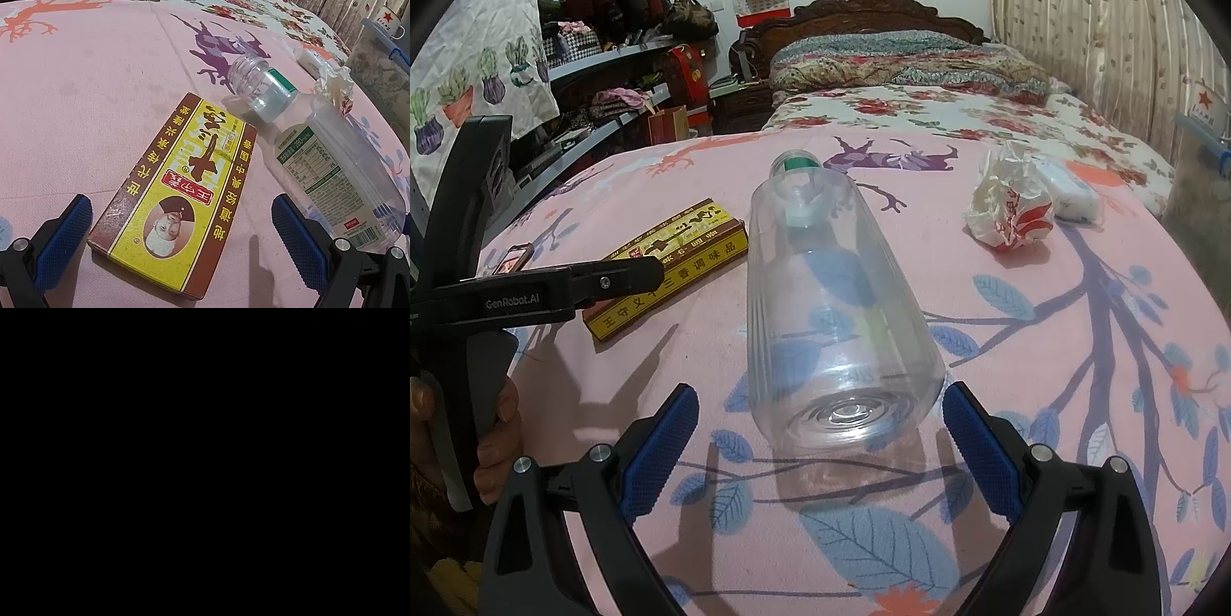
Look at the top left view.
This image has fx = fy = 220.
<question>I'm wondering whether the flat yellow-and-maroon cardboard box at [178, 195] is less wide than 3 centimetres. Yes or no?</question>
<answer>no</answer>
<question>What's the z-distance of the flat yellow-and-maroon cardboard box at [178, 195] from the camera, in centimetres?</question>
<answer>11 centimetres</answer>
